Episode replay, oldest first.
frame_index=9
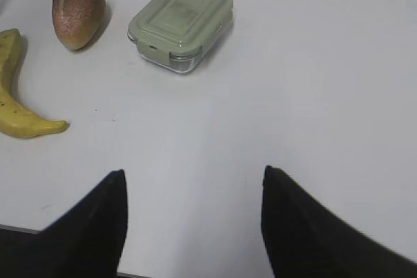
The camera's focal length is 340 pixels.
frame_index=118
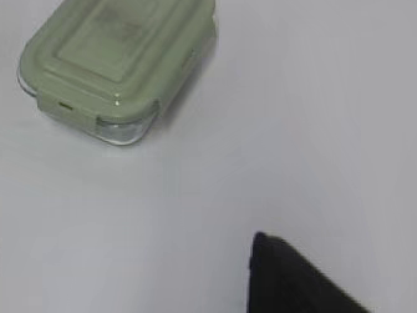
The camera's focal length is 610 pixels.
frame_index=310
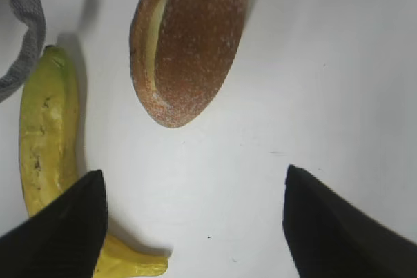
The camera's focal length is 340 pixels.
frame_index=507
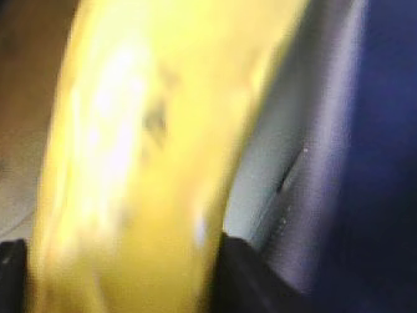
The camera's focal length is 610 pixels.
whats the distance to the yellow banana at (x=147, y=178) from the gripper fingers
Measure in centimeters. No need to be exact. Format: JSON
{"result_cm": 4}
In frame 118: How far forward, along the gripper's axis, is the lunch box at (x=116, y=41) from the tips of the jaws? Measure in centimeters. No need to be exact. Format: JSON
{"result_cm": 31}
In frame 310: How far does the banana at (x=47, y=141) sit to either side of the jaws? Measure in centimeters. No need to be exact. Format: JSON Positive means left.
{"left_cm": 11}
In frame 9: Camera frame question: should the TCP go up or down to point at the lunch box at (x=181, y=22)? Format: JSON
{"result": "up"}
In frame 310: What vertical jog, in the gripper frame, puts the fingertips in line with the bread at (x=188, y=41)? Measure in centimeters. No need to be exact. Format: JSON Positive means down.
{"down_cm": -3}
